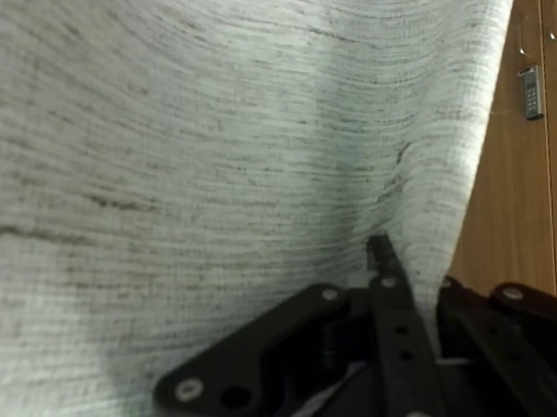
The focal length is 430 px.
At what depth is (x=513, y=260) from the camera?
41.67 inches

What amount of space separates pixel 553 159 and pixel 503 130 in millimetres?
170

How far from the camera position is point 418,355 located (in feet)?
0.285

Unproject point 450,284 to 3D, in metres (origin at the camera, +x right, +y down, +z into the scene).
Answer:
(0.051, 0.023, 0.124)

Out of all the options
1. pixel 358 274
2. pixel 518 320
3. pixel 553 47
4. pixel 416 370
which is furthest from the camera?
pixel 553 47

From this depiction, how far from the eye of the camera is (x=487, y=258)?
1130 millimetres

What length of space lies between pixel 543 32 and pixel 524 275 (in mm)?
605

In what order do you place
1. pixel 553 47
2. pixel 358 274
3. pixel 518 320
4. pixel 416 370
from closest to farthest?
pixel 416 370 < pixel 518 320 < pixel 358 274 < pixel 553 47

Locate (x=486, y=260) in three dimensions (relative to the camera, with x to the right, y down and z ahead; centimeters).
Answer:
(57.3, 14.3, 113.3)

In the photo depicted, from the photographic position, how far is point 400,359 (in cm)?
8.6

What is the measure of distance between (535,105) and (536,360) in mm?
1141

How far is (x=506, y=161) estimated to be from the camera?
43.02 inches

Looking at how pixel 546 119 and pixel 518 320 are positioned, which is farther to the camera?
pixel 546 119

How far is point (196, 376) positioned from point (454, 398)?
0.053 meters

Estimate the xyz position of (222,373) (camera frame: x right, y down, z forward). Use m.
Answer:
(-0.012, 0.035, 0.091)

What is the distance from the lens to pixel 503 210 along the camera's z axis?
1.094 meters

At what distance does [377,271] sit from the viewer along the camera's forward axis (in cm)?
14.0

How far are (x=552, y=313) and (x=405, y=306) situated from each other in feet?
0.122

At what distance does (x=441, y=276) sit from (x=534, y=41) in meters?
1.169

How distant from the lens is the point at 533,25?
1.036 metres

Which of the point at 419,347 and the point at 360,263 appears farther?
the point at 360,263

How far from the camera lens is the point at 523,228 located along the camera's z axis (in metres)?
1.037

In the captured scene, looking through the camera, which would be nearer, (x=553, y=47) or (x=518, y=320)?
(x=518, y=320)
